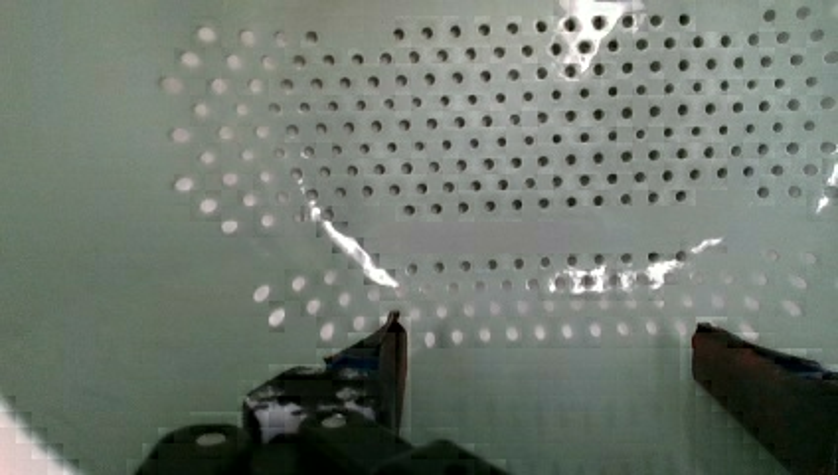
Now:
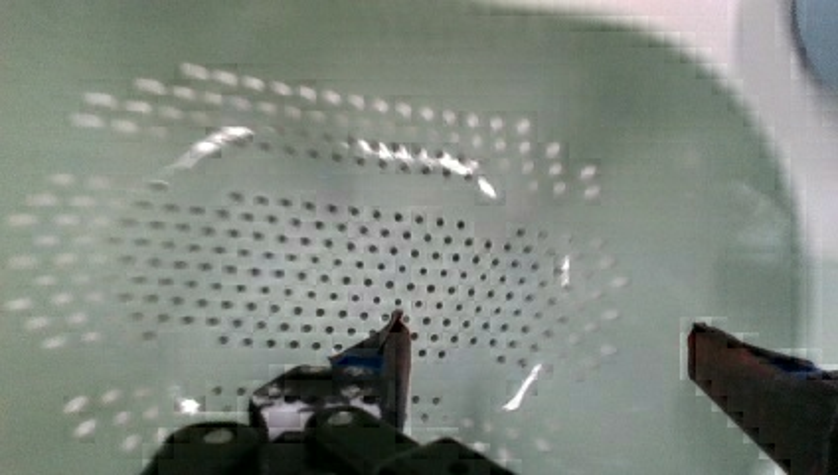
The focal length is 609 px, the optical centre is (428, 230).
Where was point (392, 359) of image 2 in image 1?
on the gripper
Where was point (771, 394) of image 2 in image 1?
on the gripper
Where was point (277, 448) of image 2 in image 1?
on the gripper
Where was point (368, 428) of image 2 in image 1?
on the gripper
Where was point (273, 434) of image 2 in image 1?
on the gripper
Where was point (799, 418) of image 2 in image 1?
on the gripper
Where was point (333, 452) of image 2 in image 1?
on the gripper
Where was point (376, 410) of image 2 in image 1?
on the gripper
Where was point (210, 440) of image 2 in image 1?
on the gripper
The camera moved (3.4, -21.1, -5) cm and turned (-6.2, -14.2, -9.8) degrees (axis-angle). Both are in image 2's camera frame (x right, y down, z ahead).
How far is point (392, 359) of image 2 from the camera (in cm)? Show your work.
Same point in image 1: it moves with the camera, so can't triangulate
Estimated depth ≈ 13.2 cm
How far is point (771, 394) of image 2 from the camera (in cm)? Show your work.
Same point in image 1: it moves with the camera, so can't triangulate
Estimated depth ≈ 13.4 cm
